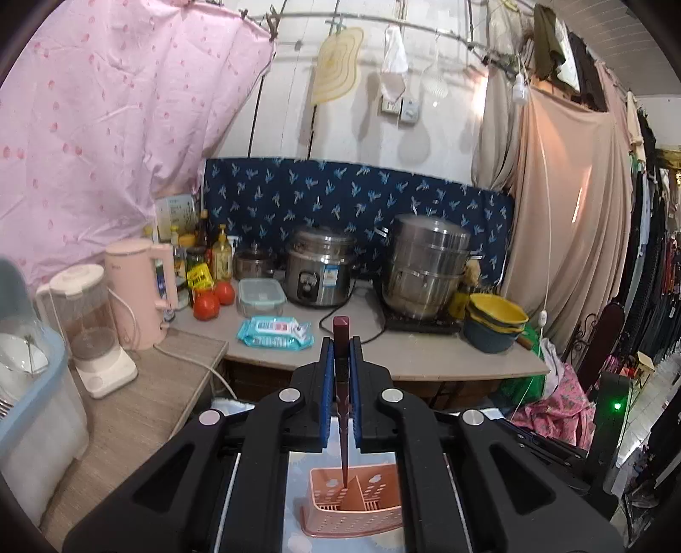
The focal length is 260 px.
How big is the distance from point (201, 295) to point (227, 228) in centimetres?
49.9

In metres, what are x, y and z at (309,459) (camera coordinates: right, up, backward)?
(-0.057, -0.326, -0.380)

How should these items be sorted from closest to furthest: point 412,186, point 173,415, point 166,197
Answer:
1. point 173,415
2. point 166,197
3. point 412,186

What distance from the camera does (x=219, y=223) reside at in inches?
43.42

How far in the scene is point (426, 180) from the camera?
1035mm

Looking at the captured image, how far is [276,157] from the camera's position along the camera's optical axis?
1.001m

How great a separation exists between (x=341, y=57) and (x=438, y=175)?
27.94 inches

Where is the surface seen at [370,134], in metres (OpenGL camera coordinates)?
(0.138, 0.651, -1.077)

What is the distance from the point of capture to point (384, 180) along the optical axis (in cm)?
103.4

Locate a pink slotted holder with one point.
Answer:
[356,502]

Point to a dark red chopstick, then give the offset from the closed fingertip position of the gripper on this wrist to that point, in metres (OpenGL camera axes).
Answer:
(341,383), offset (0.001, -0.017, 0.012)

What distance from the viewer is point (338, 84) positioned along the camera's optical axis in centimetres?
78.8

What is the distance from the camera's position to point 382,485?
28.4cm

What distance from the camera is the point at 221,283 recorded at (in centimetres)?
83.1

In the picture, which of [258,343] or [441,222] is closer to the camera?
[258,343]

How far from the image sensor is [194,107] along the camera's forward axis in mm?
701

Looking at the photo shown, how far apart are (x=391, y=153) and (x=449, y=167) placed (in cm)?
30.2

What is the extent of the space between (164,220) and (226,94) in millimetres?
584

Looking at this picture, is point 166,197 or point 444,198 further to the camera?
point 444,198
